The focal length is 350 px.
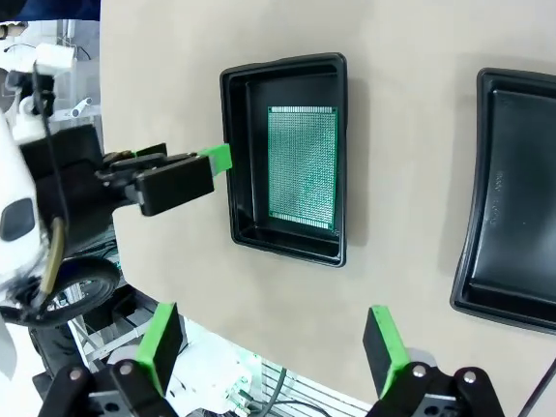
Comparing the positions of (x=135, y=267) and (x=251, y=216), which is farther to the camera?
(x=135, y=267)

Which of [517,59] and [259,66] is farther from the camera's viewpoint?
[259,66]

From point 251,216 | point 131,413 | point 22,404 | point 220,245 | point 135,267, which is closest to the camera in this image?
point 131,413

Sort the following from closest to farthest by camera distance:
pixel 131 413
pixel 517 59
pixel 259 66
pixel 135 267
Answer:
1. pixel 131 413
2. pixel 517 59
3. pixel 259 66
4. pixel 135 267

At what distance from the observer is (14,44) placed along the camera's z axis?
6.906ft

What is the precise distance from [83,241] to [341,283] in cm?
25.1

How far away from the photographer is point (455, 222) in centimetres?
27.0

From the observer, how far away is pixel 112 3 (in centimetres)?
47.6

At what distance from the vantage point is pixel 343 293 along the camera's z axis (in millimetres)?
355

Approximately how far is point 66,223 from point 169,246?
0.339 m

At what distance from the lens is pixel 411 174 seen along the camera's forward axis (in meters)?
0.284

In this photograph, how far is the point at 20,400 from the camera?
6.645 feet

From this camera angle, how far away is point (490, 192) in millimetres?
244

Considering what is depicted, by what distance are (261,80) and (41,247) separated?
26.2 cm

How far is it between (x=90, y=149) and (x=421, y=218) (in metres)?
0.270

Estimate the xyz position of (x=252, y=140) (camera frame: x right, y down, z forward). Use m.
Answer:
(-0.027, -0.074, 0.373)

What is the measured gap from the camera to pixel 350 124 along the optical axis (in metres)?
0.306

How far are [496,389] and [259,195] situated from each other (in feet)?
1.094

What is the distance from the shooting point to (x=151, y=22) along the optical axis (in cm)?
42.9

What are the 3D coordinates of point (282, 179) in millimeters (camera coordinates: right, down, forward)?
(5, -30, 362)

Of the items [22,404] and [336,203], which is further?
[22,404]

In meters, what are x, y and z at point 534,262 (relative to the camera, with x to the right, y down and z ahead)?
(0.214, 0.043, 0.231)

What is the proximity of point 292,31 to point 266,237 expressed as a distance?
0.710 feet
